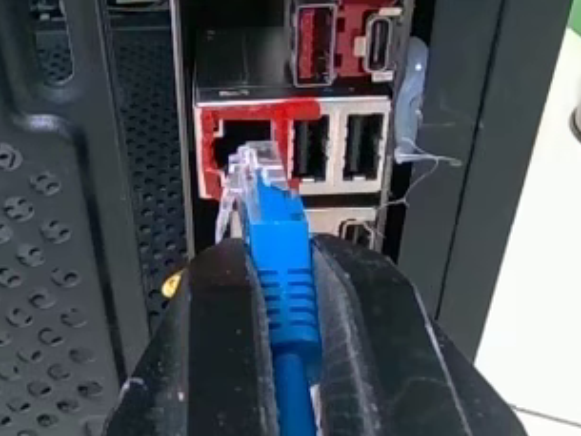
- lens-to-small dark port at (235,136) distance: 0.134 m.
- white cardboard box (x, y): No white cardboard box visible.
